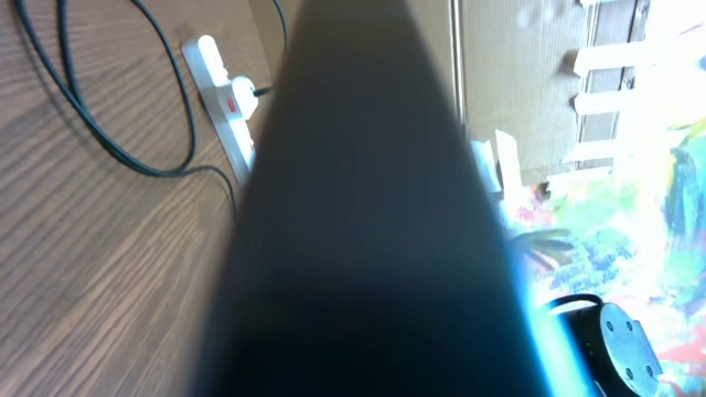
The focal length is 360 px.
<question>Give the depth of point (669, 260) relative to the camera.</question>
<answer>1.205 meters</answer>
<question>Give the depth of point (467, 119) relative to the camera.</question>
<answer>0.936 meters</answer>
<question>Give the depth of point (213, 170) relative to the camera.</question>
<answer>0.458 meters</answer>
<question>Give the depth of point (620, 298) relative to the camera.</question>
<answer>1.307 meters</answer>
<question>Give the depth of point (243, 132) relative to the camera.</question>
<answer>0.510 meters</answer>
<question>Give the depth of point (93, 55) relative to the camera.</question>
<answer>0.288 meters</answer>
